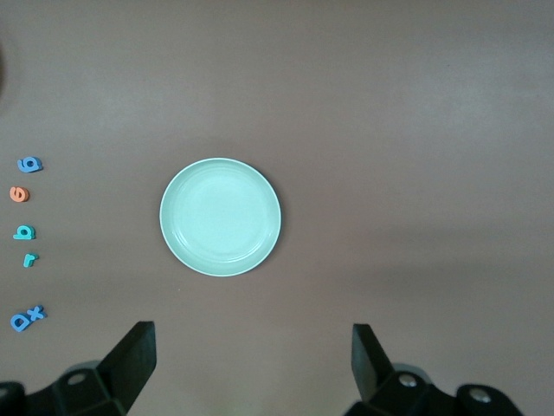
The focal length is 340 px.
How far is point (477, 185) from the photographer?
22.12 inches

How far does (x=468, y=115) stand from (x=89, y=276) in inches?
27.82

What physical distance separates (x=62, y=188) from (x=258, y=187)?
337 millimetres

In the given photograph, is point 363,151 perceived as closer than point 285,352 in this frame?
Yes

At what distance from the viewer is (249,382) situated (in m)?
0.626

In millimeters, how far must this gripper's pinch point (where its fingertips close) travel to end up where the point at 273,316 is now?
460

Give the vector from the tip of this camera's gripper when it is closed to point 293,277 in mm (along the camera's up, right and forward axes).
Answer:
(-61, 37, 427)

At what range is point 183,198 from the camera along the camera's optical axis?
56.1cm

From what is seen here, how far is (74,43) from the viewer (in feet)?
1.741

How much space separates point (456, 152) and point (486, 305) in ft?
0.924

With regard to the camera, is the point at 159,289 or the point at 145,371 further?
the point at 159,289

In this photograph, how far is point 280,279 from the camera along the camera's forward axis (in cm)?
59.2

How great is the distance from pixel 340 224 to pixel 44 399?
50.6cm

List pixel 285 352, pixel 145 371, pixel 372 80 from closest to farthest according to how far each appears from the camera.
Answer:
pixel 145 371 < pixel 372 80 < pixel 285 352

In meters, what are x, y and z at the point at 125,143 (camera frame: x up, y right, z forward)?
(0.110, -0.256, 0.556)

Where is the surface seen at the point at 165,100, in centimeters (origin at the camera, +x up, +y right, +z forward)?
(17.8, -18.5, 54.4)

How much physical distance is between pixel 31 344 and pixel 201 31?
2.092 feet

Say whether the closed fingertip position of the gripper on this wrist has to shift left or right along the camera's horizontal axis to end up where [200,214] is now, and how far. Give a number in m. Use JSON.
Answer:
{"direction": "left", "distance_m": 0.123}

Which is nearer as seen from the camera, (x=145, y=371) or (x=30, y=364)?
(x=145, y=371)

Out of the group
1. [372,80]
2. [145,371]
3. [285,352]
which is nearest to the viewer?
[145,371]

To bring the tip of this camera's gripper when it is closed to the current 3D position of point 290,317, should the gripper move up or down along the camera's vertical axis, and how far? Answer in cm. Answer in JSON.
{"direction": "down", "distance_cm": 13.5}

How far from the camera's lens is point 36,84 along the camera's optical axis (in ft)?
1.776

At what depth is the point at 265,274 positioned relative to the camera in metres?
0.591

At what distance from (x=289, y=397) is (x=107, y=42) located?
2.279 ft

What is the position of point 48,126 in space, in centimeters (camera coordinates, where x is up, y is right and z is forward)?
(13.9, -38.3, 55.2)

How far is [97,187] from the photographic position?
0.569 metres

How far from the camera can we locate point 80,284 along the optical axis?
599 millimetres
